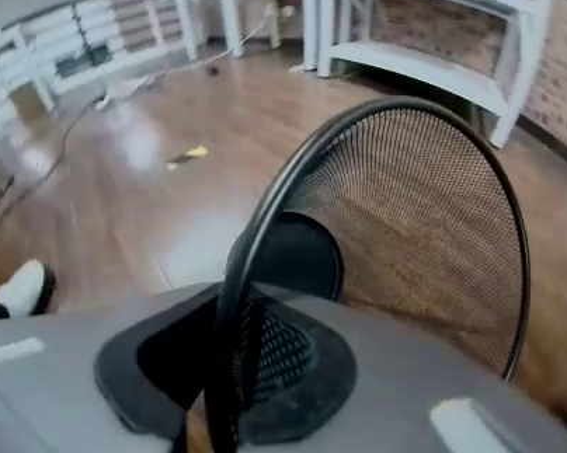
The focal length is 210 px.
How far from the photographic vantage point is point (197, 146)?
620 mm

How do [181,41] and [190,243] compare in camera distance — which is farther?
[181,41]

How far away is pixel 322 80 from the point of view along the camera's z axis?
100.3 centimetres

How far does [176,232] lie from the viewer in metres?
0.430

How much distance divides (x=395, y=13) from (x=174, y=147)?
5.287 feet

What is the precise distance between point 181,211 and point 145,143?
41.5 cm

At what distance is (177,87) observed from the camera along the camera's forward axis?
3.220ft

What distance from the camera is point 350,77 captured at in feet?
3.415

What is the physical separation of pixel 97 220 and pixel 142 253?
0.651 feet

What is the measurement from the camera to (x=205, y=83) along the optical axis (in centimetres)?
99.8

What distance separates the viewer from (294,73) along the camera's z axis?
1065 mm

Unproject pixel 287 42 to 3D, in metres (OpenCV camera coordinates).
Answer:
(0.114, -1.670, 1.514)

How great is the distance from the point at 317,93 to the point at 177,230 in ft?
2.919

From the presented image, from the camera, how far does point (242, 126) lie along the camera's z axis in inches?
27.31

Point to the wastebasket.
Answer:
[409,233]

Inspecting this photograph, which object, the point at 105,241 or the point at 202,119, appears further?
the point at 202,119

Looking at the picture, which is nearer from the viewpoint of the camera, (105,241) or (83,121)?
(105,241)

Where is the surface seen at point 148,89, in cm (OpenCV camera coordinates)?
(-87.5, -89.6, 100.8)
